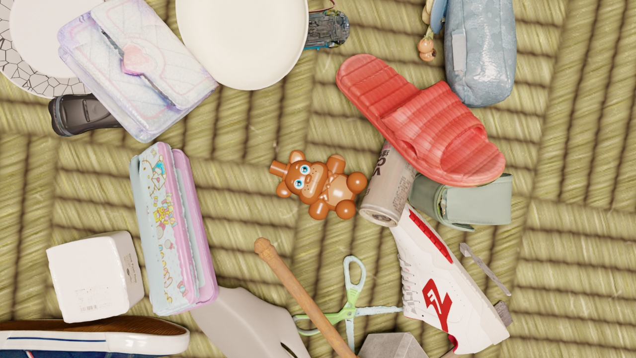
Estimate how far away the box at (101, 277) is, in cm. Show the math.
Edge pixels: (54, 288), (139, 266)
Actual span across the view: about 12.1 cm
Span in the image = sqrt((139 - 54)^2 + (288 - 266)^2) = 88 px
Focal length: about 460 px
Distance = focal length * actual span / span in the image = 460 * 12.1 / 88 = 63.2 cm
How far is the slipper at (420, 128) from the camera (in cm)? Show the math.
Edge pixels: (361, 53), (483, 185)
Actual span across the view: about 21.9 cm
Span in the image = sqrt((483 - 361)^2 + (185 - 53)^2) = 180 px
Distance = focal length * actual span / span in the image = 460 * 21.9 / 180 = 56.0 cm
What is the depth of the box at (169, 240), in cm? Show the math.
Edge pixels: (150, 146), (187, 311)
Actual span across the view: about 21.4 cm
Span in the image = sqrt((187 - 150)^2 + (311 - 146)^2) = 169 px
Distance = focal length * actual span / span in the image = 460 * 21.4 / 169 = 58.2 cm
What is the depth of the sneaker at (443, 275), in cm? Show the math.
Edge pixels: (405, 205), (507, 338)
Actual span across the view: about 23.3 cm
Span in the image = sqrt((507 - 405)^2 + (338 - 205)^2) = 168 px
Distance = focal length * actual span / span in the image = 460 * 23.3 / 168 = 63.8 cm
